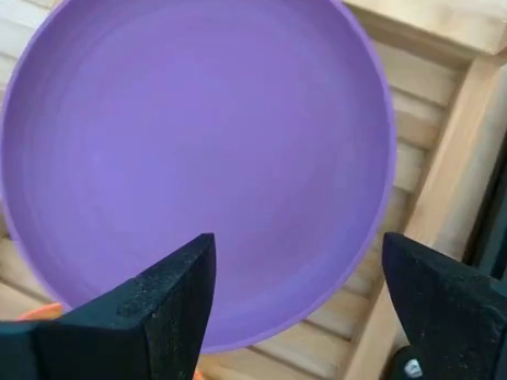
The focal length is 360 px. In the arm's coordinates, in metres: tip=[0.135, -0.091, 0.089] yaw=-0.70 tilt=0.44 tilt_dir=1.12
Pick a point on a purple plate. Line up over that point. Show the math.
Purple plate: pixel (196, 139)
Spot straight below the gripper: (308, 231)
Error right in the picture ~ -0.062 m
Error up in the picture ~ 0.051 m
Picture right, in the arm's axes = (cos(yaw), sin(yaw)) = (cos(-0.70), sin(-0.70)) = (0.765, -0.644)
Picture up, in the arm's axes = (-sin(yaw), cos(yaw)) = (0.644, 0.765)
Move = error right * picture right + error up * picture up = -0.062 * (0.765, -0.644) + 0.051 * (0.644, 0.765) = (-0.015, 0.079) m
New position = tip + move = (0.135, -0.091) + (-0.015, 0.079) = (0.120, -0.012) m
Length of the move = sqrt((-0.015)**2 + 0.079**2) = 0.080 m
Already lined up (within 0.02 m)? 0.080 >= 0.02, so no
